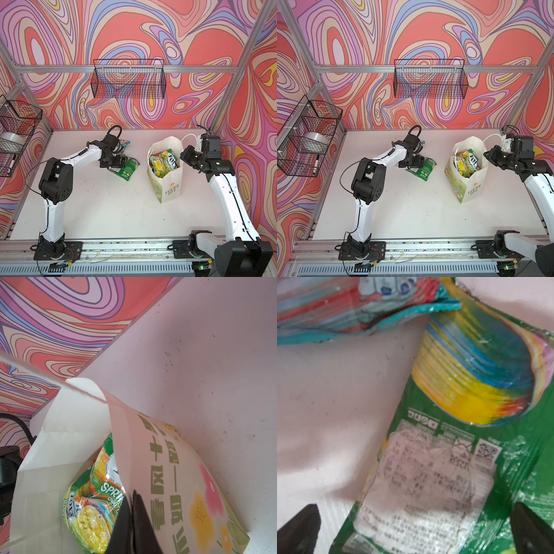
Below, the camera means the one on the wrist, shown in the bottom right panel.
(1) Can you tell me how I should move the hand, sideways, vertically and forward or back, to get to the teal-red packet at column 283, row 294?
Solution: Left by 2.0 in, then up by 3.6 in, then forward by 1.1 in
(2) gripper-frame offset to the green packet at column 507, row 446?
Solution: Right by 1.9 in, then up by 1.1 in, then forward by 0.6 in
